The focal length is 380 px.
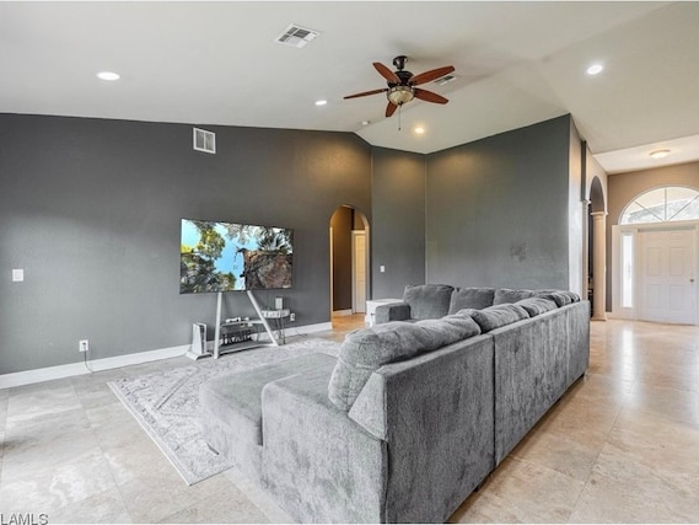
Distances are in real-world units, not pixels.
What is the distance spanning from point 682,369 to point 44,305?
6721 mm

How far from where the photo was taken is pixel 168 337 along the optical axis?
4.67 meters

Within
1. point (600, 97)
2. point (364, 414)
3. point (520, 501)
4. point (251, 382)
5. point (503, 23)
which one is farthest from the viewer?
point (600, 97)

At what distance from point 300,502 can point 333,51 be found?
3.42 m

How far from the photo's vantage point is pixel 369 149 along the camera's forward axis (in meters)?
6.89

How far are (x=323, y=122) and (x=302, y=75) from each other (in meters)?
1.80

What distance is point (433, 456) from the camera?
1.51m

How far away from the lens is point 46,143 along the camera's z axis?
12.8 ft

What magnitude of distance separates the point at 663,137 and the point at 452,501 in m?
6.57

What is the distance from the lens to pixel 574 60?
388 centimetres

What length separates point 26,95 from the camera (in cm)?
339

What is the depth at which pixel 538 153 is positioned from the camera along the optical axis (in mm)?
5719

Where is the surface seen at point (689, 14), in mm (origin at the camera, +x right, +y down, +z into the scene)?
(2832, -2064, 3066)

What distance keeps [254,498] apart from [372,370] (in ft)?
3.50

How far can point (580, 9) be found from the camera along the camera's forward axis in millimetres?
2990

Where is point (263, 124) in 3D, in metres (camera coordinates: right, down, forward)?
(-1.21, -1.95, 5.34)

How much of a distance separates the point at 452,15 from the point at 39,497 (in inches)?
162

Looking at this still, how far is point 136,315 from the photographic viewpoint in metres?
4.43

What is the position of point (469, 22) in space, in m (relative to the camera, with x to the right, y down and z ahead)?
(1.01, -2.00, 3.12)

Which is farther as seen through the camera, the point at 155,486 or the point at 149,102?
the point at 149,102

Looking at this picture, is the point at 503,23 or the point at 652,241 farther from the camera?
the point at 652,241

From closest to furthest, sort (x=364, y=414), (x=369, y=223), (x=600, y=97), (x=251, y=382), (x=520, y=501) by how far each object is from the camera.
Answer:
(x=364, y=414) < (x=520, y=501) < (x=251, y=382) < (x=600, y=97) < (x=369, y=223)

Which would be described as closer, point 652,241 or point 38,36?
point 38,36
